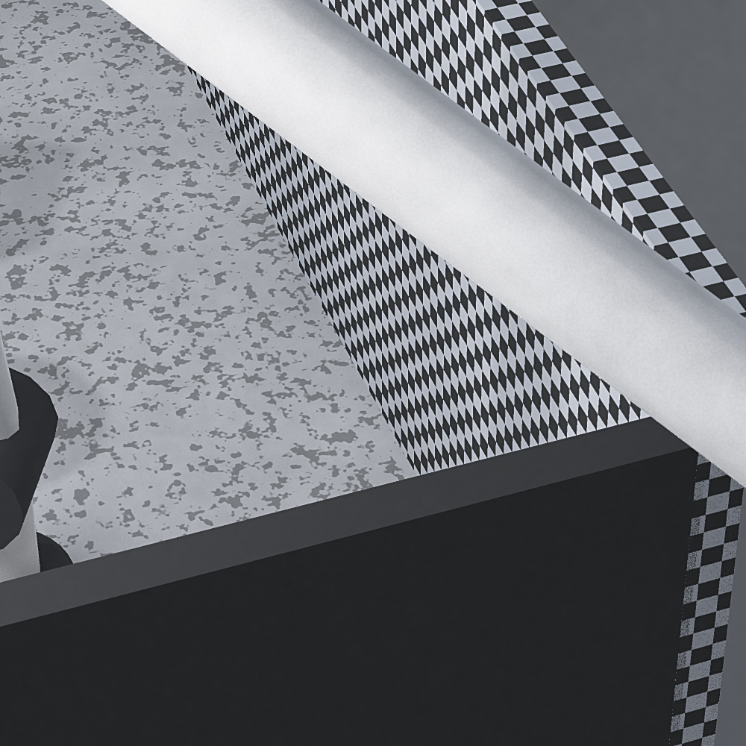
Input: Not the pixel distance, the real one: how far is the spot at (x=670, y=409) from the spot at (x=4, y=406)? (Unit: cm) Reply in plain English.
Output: Just about 38.0 cm.
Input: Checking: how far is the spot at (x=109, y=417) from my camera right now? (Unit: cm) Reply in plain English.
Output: Around 139.1 cm.
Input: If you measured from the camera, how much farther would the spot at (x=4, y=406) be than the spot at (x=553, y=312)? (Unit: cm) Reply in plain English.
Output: by 28.0 cm
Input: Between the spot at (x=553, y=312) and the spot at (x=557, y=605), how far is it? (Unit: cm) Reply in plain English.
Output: About 16.5 cm.
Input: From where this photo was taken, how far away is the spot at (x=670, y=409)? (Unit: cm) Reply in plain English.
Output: Depth: 89.2 cm.
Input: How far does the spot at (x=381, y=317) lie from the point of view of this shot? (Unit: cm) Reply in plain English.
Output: Estimated at 135.3 cm.
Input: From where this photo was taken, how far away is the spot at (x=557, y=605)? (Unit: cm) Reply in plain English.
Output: The spot at (x=557, y=605) sits about 102.7 cm away.
